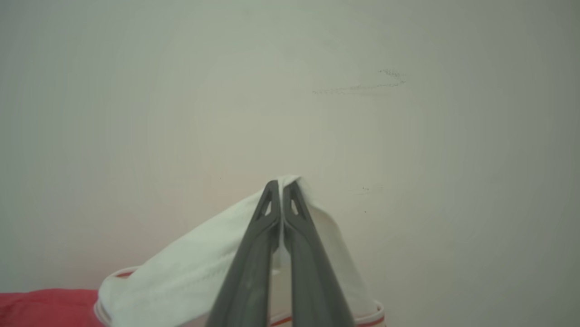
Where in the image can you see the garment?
[195,268]

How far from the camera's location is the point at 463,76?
25.8 centimetres

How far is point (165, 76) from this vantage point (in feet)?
0.975

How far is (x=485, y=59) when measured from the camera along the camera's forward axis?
257 millimetres

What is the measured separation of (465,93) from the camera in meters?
0.259
